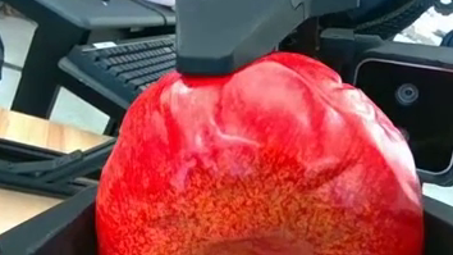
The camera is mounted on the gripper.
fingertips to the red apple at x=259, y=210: 3.4 cm
